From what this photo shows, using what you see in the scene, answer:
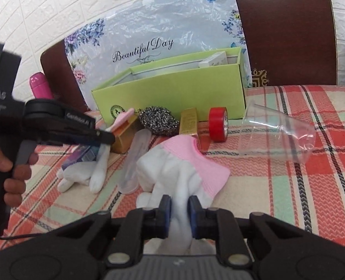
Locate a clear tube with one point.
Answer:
(133, 160)

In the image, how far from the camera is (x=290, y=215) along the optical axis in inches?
6.02

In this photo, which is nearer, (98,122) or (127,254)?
(127,254)

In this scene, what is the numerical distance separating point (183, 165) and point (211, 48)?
344mm

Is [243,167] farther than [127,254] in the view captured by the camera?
Yes

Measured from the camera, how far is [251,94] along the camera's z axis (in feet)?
1.22

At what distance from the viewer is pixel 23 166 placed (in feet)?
0.58

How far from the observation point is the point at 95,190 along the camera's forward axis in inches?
9.78

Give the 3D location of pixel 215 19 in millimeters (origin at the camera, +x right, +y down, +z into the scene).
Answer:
(89, -256, 371)

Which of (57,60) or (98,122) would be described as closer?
(98,122)

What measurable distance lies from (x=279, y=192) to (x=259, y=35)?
337mm

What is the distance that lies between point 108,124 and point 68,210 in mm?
216

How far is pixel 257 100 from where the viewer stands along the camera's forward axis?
13.58 inches

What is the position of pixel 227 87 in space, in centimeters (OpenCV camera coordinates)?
(7.9, -7.8, 28.6)

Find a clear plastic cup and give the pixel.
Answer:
(279,134)

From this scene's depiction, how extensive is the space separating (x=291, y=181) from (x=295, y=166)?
25mm

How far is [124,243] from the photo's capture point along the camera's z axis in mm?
64

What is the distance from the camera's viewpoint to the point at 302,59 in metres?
0.35

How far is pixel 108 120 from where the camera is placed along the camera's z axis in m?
0.41
